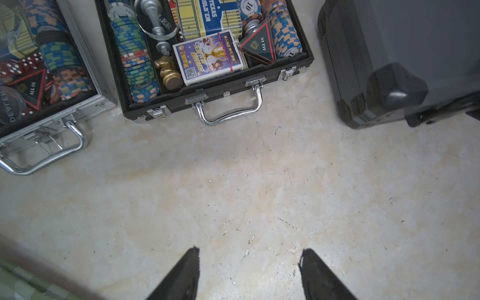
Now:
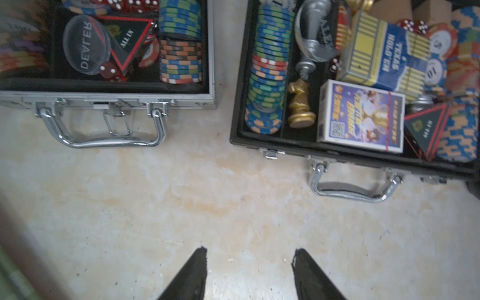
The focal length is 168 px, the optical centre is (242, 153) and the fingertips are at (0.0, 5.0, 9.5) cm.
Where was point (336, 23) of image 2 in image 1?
[170, 9]
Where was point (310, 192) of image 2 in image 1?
[208, 127]
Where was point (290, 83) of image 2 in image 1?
[154, 61]
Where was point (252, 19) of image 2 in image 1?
[109, 35]
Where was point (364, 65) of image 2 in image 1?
[192, 24]
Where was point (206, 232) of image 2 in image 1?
[144, 189]
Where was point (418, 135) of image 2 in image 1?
[258, 50]
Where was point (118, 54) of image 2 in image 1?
[31, 101]
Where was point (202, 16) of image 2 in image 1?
[75, 49]
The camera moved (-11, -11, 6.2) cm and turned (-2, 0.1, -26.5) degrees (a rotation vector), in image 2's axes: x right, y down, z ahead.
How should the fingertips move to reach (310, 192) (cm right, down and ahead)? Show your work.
In image 1: (208, 127)
Lens distortion: small
Corrected for the turn = (208, 127) rotated by (2, -0.1, 26.5) degrees = (224, 109)
Shift in x = 224 − 310 = -86 px
Pixels from centre = 224 − 242 = -18 px
Depth = (focal length × move right − pixels from centre × move ahead) / shift = (168 × (-11) − (-18) × 6.2) / (-86) = (-1848 − (-111.6)) / (-86) = -1736.4 / (-86) = 20.2 cm
Right of the camera ≈ 8.1 cm
Down from the camera ≈ 4.4 cm
From the fingertips = (right, down, depth) − fingertips = (8.1, 4.4, 20.2) − (0.0, 5.0, 9.5) = (8.1, -0.6, 10.7) cm
Would the fingertips close on that exact spot? no
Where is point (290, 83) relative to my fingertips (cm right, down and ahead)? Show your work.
In image 1: (154, 61)
Lens distortion: small
Corrected for the turn = (154, 61) rotated by (2, -0.1, 26.5) degrees = (204, 23)
Shift in x = 204 − 290 = -86 px
Pixels from centre = 204 − 242 = -38 px
Depth = (focal length × move right − pixels from centre × move ahead) / shift = (168 × (-11) − (-38) × 6.2) / (-86) = (-1848 − (-235.6)) / (-86) = -1612.4 / (-86) = 18.7 cm
Right of the camera ≈ 5.3 cm
Down from the camera ≈ -7.3 cm
From the fingertips = (right, down, depth) − fingertips = (5.3, -7.3, 18.7) − (0.0, 5.0, 9.5) = (5.3, -12.3, 9.2) cm
Would the fingertips close on that exact spot? no
